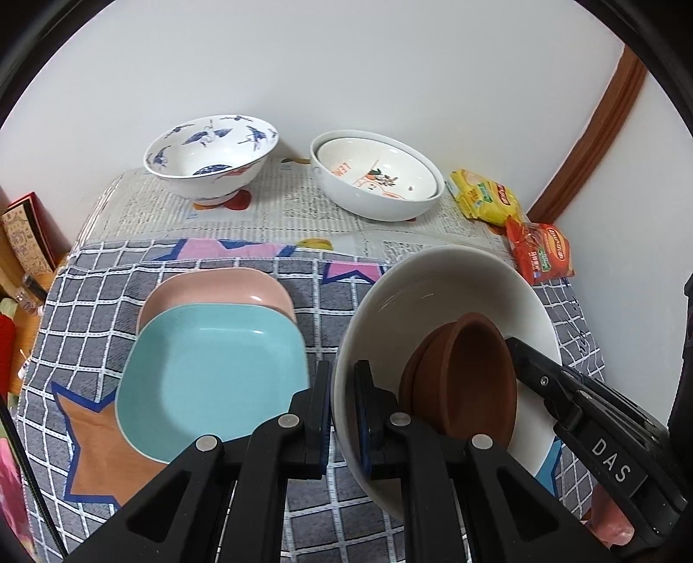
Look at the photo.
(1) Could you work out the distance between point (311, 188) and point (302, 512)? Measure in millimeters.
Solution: I get 398 millimeters.
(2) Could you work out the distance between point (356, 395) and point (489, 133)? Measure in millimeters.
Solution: I get 558 millimeters.
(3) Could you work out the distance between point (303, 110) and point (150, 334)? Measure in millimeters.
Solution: I get 379 millimeters.
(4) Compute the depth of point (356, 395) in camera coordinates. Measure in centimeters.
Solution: The depth is 9.0 centimeters.
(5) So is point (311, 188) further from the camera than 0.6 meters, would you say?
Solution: No.
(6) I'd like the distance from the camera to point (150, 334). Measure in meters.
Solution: 0.181 meters from the camera.
